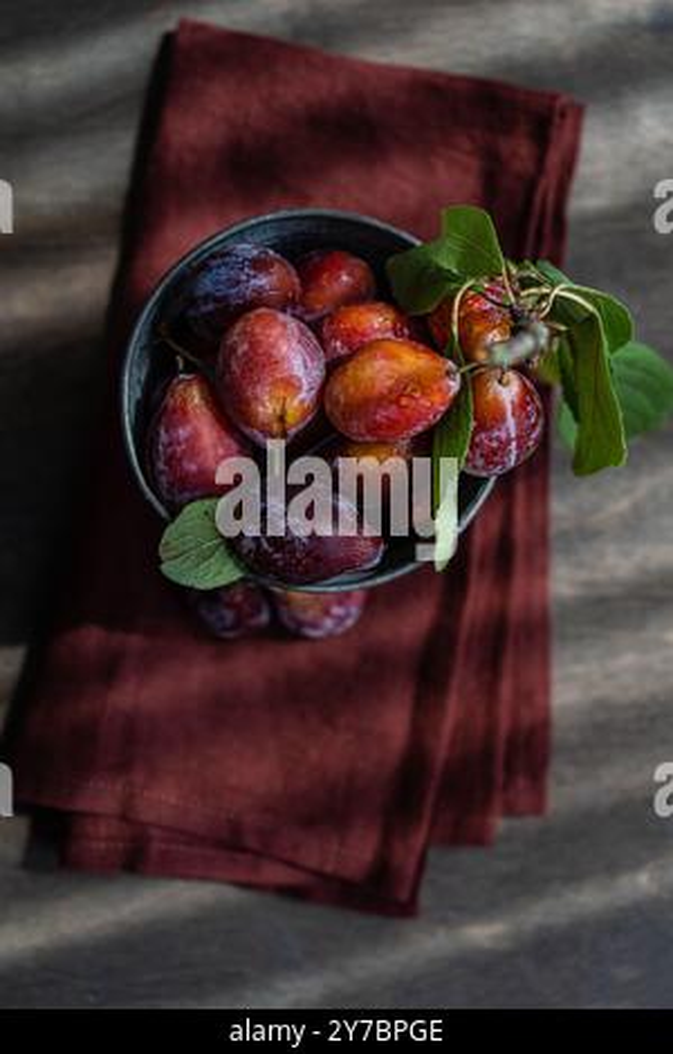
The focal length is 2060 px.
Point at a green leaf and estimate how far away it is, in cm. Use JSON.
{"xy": [595, 400], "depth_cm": 67.9}
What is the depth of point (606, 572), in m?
0.860
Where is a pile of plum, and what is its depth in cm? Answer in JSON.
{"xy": [319, 398], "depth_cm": 68.7}
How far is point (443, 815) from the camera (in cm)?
84.8
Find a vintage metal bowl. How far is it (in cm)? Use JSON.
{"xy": [292, 245], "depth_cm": 73.8}
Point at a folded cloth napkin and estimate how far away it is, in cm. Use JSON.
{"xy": [425, 635], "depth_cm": 83.8}
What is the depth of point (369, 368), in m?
0.665
